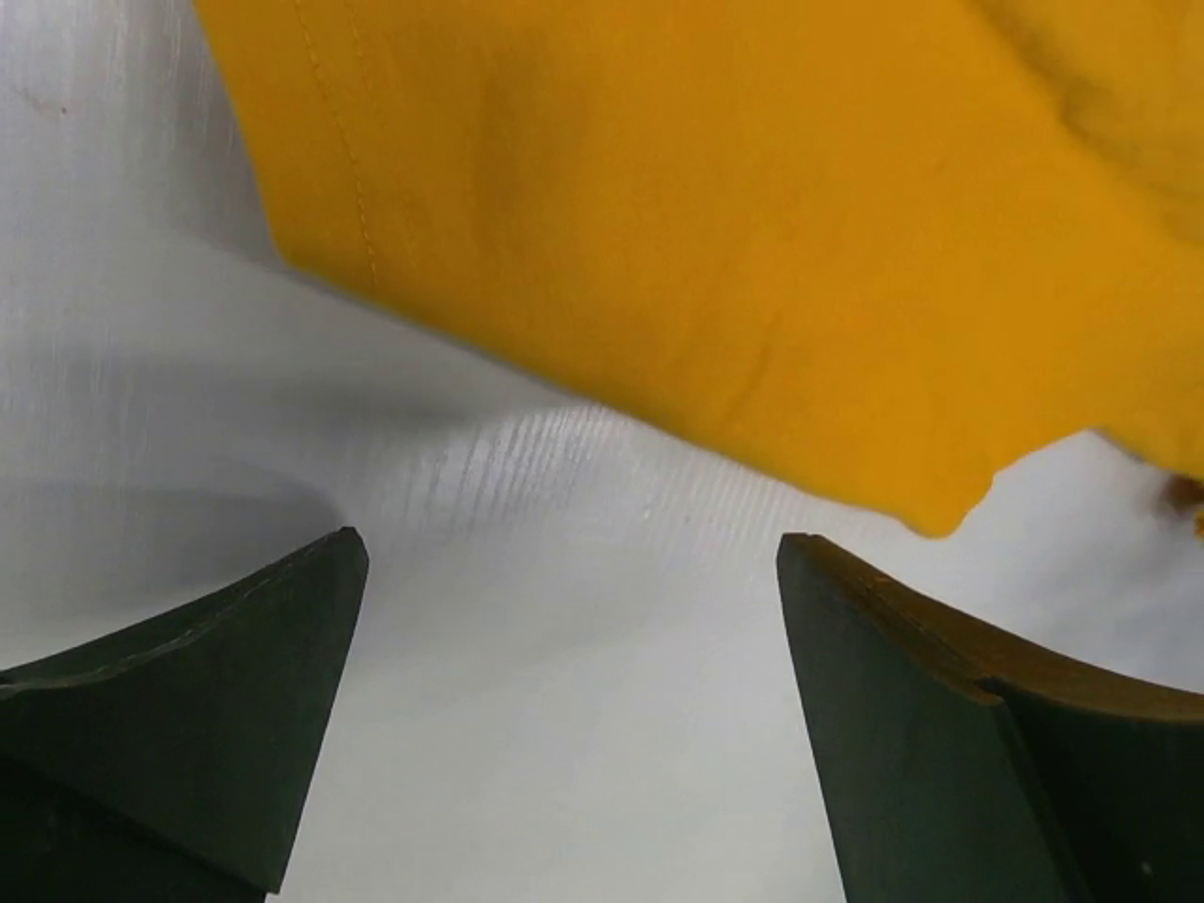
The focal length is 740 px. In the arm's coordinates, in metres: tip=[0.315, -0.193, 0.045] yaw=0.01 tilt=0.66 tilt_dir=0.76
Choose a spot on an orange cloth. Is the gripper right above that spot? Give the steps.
Orange cloth: at (871, 245)
Going straight down, the gripper lands at: (525, 501)
Error right in the picture ≈ 0.096 m
Error up in the picture ≈ 0.049 m
Picture right, in the arm's axes = (cos(yaw), sin(yaw)) = (cos(0.01), sin(0.01)) = (1.000, 0.010)
Picture up, in the arm's axes = (-sin(yaw), cos(yaw)) = (-0.010, 1.000)
Move = error right * picture right + error up * picture up = 0.096 * (1.000, 0.010) + 0.049 * (-0.010, 1.000) = (0.096, 0.050) m
New position = tip + move = (0.315, -0.193) + (0.096, 0.050) = (0.411, -0.143) m
Distance to move = sqrt(0.096^2 + 0.050^2) = 0.108 m
Lined up (within 0.02 m)? 0.108 >= 0.02, so no
